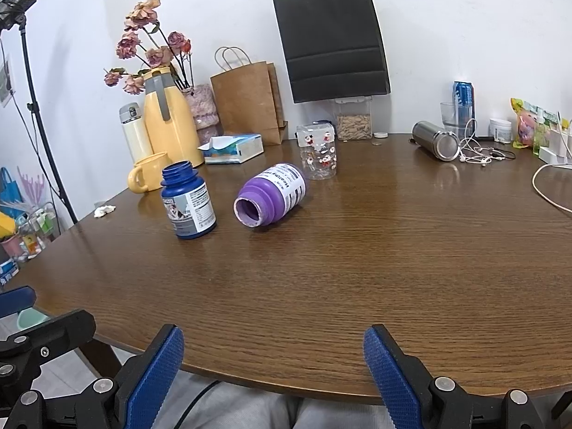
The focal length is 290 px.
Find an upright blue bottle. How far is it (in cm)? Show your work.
Location: (188, 202)
Edge pixels: (164, 207), (208, 193)
Apparent size = sqrt((208 - 164)**2 + (207 - 193)**2) = 46 px
True size ~ 6.2 cm
Distance from the camera = focal length * true size / apparent size = 290 * 6.2 / 46 = 39.1 cm
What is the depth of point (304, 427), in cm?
27.3
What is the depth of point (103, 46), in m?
0.830
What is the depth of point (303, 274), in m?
0.274
